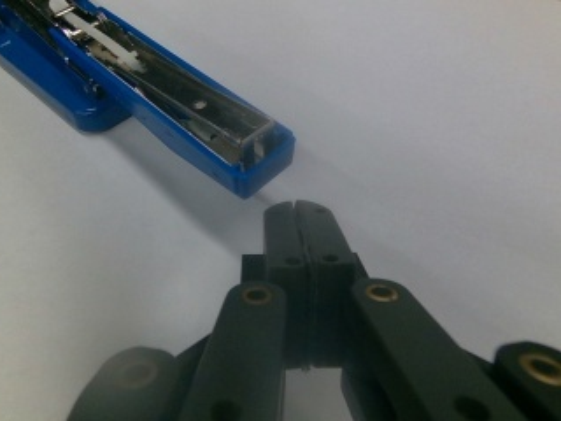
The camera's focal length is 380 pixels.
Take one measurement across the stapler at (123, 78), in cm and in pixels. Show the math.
Real size: about 4.7 cm
Edge pixels: (88, 132), (150, 39)
Size in pixels = sqrt((150 - 88)^2 + (132 - 39)^2) = 112 px
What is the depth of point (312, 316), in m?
0.079
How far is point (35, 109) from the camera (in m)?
0.172
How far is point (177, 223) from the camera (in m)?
0.139
